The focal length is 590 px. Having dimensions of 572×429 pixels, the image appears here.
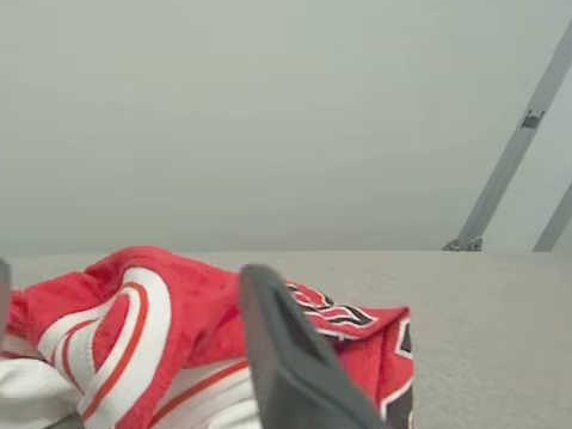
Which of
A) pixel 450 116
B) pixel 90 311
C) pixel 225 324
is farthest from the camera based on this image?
pixel 450 116

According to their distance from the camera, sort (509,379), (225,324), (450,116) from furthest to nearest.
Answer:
(450,116) → (509,379) → (225,324)

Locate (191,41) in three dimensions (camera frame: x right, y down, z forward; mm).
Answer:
(-124, -226, 770)

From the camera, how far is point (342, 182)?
109.9 cm

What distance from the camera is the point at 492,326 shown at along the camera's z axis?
0.512 metres

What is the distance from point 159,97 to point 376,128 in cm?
44.3

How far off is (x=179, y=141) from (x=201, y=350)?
63.3 centimetres

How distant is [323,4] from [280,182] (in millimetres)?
277

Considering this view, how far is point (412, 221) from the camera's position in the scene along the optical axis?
123.6cm

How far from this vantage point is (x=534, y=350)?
497 mm

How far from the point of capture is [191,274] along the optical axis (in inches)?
9.88

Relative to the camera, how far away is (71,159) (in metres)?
0.729

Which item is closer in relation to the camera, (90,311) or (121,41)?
(90,311)

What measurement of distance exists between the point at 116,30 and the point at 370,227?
0.676 metres

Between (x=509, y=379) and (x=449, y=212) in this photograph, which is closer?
(x=509, y=379)

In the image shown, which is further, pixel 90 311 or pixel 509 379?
pixel 509 379

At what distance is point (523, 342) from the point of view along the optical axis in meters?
0.506

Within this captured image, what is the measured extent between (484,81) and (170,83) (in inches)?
24.55

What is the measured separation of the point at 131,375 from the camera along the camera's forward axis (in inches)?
7.80

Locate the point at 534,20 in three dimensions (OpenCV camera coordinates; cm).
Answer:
(41.3, -33.0, 115.4)

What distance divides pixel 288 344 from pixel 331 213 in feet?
3.416

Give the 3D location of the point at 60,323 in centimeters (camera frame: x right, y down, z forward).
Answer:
(-10.9, 5.3, 26.8)

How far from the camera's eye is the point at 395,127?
1.118m
